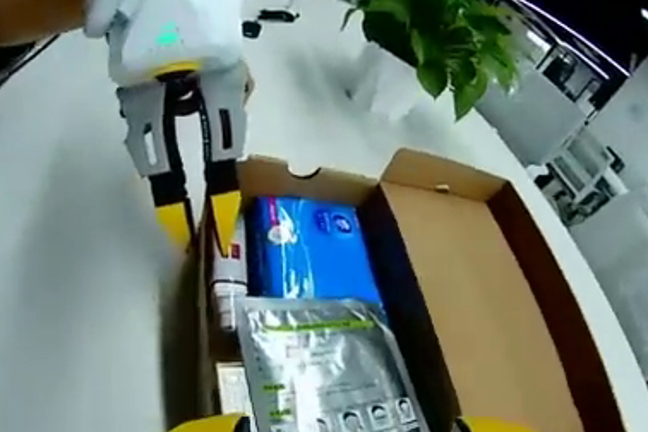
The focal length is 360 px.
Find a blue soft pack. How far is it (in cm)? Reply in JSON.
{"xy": [307, 242], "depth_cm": 30.0}
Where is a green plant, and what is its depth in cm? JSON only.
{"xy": [419, 11], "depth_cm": 47.3}
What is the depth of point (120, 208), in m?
0.303
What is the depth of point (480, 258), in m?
0.329
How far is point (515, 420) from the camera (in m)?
0.228
